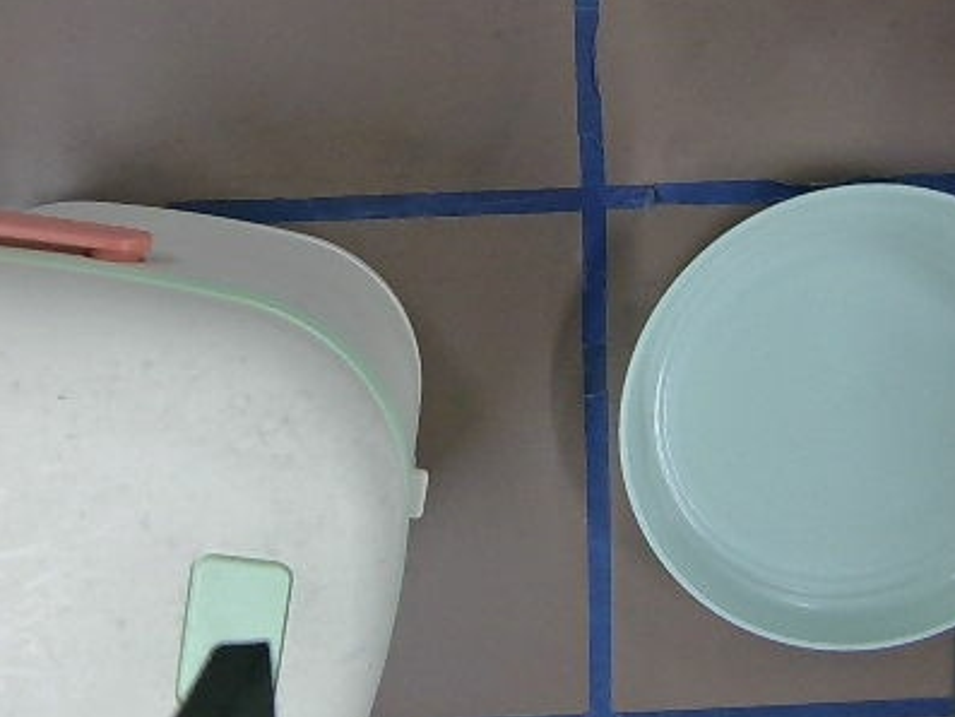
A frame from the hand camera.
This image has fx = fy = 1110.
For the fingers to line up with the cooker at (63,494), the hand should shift 130 mm left.
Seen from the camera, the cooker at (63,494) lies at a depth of 283 mm.
